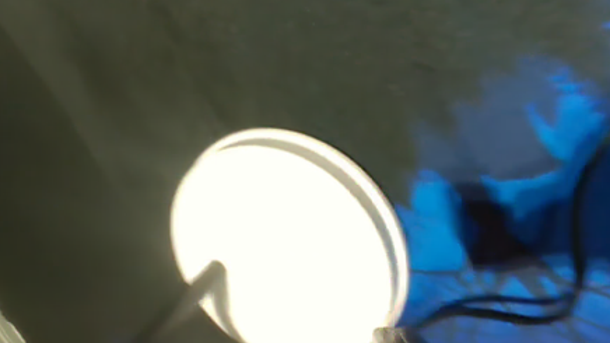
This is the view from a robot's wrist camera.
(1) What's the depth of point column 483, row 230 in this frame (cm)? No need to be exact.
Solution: 31 cm
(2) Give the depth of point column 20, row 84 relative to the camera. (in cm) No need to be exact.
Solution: 42 cm
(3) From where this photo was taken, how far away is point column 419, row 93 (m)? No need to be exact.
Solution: 0.30 m
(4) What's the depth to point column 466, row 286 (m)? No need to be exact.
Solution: 0.33 m
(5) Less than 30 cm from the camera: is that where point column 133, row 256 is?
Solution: no
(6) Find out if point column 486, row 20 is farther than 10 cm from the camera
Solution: yes
